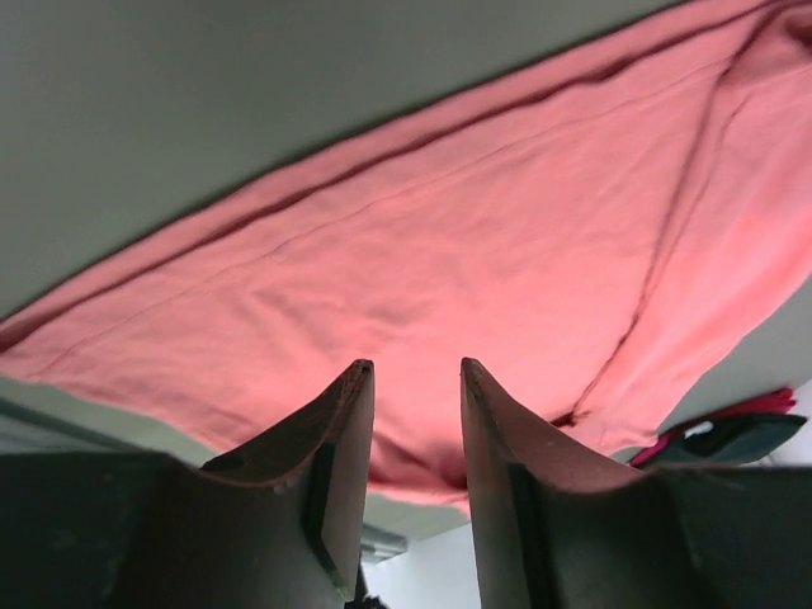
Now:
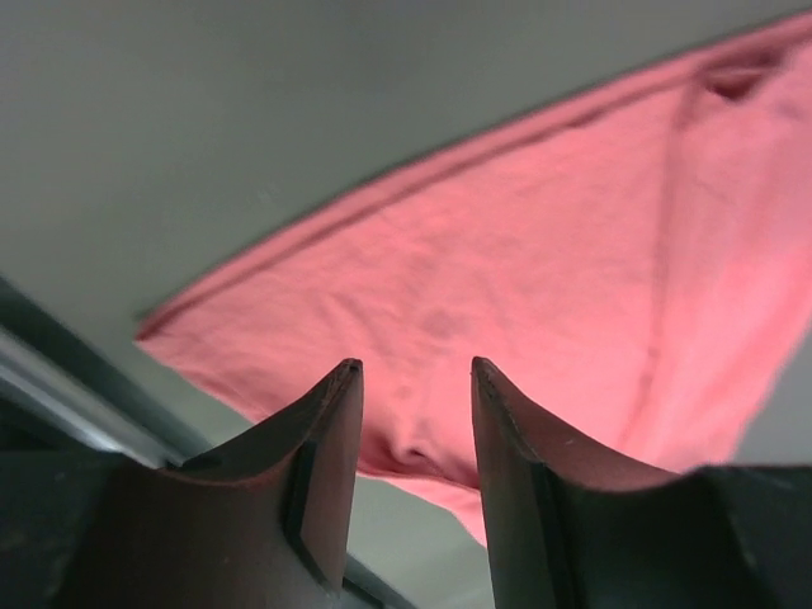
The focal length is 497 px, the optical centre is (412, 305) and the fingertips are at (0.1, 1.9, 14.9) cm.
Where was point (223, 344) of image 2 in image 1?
[108, 353]
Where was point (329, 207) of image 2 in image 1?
[240, 194]
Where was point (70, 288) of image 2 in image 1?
out of view
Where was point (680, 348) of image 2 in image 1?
[666, 313]
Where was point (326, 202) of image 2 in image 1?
[235, 188]
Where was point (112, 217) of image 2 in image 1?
out of view
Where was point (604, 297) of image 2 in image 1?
[592, 272]
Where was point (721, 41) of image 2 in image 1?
out of view
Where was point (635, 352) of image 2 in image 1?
[616, 319]
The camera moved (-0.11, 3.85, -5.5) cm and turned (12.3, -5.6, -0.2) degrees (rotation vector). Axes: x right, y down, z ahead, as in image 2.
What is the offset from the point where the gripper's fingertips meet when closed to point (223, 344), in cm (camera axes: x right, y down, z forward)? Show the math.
Match in image 1: (108, 353)
Lens distortion: small
Without the rotation = (108, 353) rotated by (-12.3, 5.6, 0.2) degrees = (160, 458)
Disparity in y = 458 - 344 = 114 px
Pixels from centre = 458 - 305 = 153 px
Depth = (focal length · move down - pixels from centre · move ahead) / disparity = (497 · 3.85 - 153 · (-5.5)) / 114 = (1913.45 - (-841.5)) / 114 = 2754.95 / 114 = 24.2 cm
Right of the camera = (x - centre x) · depth / focal length = (223 - 412) · 24.2 / 497 = -9.2 cm
Down from the camera = (y - centre y) · depth / focal length = (344 - 305) · 24.2 / 497 = 1.9 cm
From the fingertips = (right, down, depth) - fingertips = (-9.2, 1.9, 24.2) - (0.1, 1.9, 14.9) = (-9.3, 0.0, 9.3) cm
Would closing now pinch that exact spot? no
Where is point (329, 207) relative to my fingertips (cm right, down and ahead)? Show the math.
Match in image 1: (240, 194)
Lens distortion: small
Without the rotation = (240, 194) rotated by (-12.3, 5.6, 0.2) degrees = (296, 304)
Disparity in y = 304 - 207 = 97 px
Pixels from centre = 304 - 305 = -1 px
Depth = (focal length · move down - pixels from centre · move ahead) / disparity = (497 · 3.85 - (-1) · (-5.5)) / 97 = (1913.45 - 5.5) / 97 = 1907.95 / 97 = 19.7 cm
Right of the camera = (x - centre x) · depth / focal length = (329 - 412) · 19.7 / 497 = -3.3 cm
Down from the camera = (y - centre y) · depth / focal length = (207 - 305) · 19.7 / 497 = -3.9 cm
From the fingertips = (right, down, depth) - fingertips = (-3.3, -3.9, 19.7) - (0.1, 1.9, 14.9) = (-3.4, -5.8, 4.8) cm
Would closing now pinch that exact spot? no
